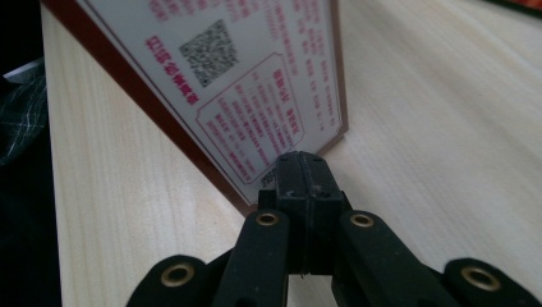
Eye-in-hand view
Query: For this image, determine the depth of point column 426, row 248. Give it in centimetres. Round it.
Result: Point column 426, row 248 sits about 10 cm away.
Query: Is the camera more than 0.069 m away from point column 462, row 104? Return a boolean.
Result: true
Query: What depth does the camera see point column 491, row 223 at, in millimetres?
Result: The camera is 101 mm from point column 491, row 223.
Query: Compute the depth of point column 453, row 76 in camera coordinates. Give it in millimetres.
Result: The depth is 128 mm.
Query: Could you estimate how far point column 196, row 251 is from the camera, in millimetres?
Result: 117 mm from the camera.
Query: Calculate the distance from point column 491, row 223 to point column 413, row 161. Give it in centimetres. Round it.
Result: Best guess: 3 cm.
